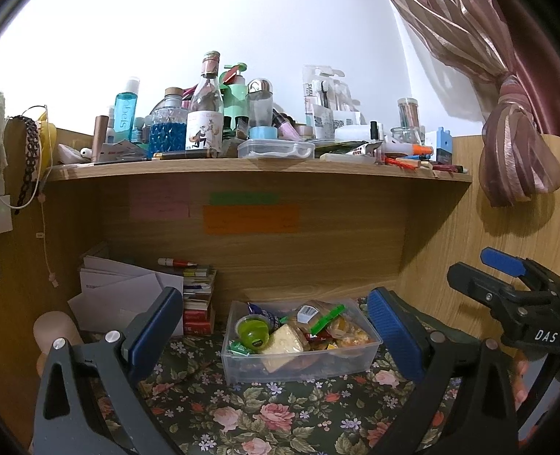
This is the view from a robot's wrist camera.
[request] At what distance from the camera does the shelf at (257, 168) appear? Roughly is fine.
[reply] Roughly 0.25 metres.
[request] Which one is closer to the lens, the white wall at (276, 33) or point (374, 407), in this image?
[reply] It's point (374, 407).
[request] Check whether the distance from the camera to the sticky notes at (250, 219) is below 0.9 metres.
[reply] yes
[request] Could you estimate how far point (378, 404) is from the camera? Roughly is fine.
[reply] The camera is 0.23 metres from point (378, 404).
